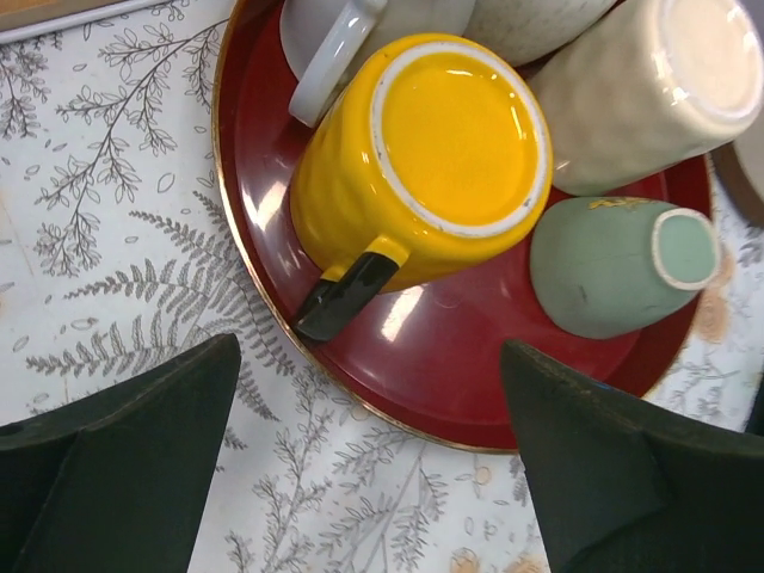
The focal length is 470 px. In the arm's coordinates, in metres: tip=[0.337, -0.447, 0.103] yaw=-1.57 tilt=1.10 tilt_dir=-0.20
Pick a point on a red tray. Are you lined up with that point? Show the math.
Red tray: at (418, 357)
Where the gripper would land, going straight down: (321, 355)
Gap right in the image ~ 0.054 m
Gap up in the image ~ 0.001 m
Image right, in the arm's axes = (cos(yaw), sin(yaw)) = (cos(-1.57), sin(-1.57)) = (0.001, -1.000)
Image up, in the arm's axes = (-sin(yaw), cos(yaw)) = (1.000, 0.001)
Move = gap right * image right + gap up * image up = 0.054 * (0.001, -1.000) + 0.001 * (1.000, 0.001) = (0.001, -0.054) m
Target = tip + move = (0.337, -0.447) + (0.001, -0.054) = (0.338, -0.501) m
Length of the move = sqrt(0.001**2 + (-0.054)**2) = 0.054 m
Lined up (within 0.02 m)? 0.054 >= 0.02, so no
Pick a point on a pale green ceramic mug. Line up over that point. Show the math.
Pale green ceramic mug: at (616, 262)
Where the gripper would land, going straight down: (321, 355)
Gap right in the image ~ 0.138 m
Gap up in the image ~ 0.047 m
Image right, in the arm's axes = (cos(yaw), sin(yaw)) = (cos(-1.57), sin(-1.57)) = (0.001, -1.000)
Image up, in the arm's axes = (-sin(yaw), cos(yaw)) = (1.000, 0.001)
Move = gap right * image right + gap up * image up = 0.138 * (0.001, -1.000) + 0.047 * (1.000, 0.001) = (0.047, -0.138) m
Target = tip + move = (0.337, -0.447) + (0.047, -0.138) = (0.384, -0.585) m
Length of the move = sqrt(0.047**2 + (-0.138)**2) = 0.146 m
Lined up before moving (within 0.02 m)? 0.146 >= 0.02, so no
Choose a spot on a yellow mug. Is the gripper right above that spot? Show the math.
Yellow mug: at (423, 176)
Where the gripper would land, going straight down: (321, 355)
Gap right in the image ~ 0.013 m
Gap up in the image ~ 0.055 m
Image right, in the arm's axes = (cos(yaw), sin(yaw)) = (cos(-1.57), sin(-1.57)) = (0.001, -1.000)
Image up, in the arm's axes = (-sin(yaw), cos(yaw)) = (1.000, 0.001)
Move = gap right * image right + gap up * image up = 0.013 * (0.001, -1.000) + 0.055 * (1.000, 0.001) = (0.055, -0.013) m
Target = tip + move = (0.337, -0.447) + (0.055, -0.013) = (0.392, -0.460) m
Length of the move = sqrt(0.055**2 + (-0.013)**2) = 0.057 m
Lined up (within 0.02 m)? 0.057 >= 0.02, so no
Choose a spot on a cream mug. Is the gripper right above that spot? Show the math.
Cream mug: at (330, 36)
Where the gripper would land, going straight down: (321, 355)
Gap right in the image ~ -0.012 m
Gap up in the image ~ 0.120 m
Image right, in the arm's axes = (cos(yaw), sin(yaw)) = (cos(-1.57), sin(-1.57)) = (0.001, -1.000)
Image up, in the arm's axes = (-sin(yaw), cos(yaw)) = (1.000, 0.001)
Move = gap right * image right + gap up * image up = -0.012 * (0.001, -1.000) + 0.120 * (1.000, 0.001) = (0.120, 0.012) m
Target = tip + move = (0.337, -0.447) + (0.120, 0.012) = (0.457, -0.435) m
Length of the move = sqrt(0.120**2 + 0.012**2) = 0.121 m
Lined up (within 0.02 m)? 0.121 >= 0.02, so no
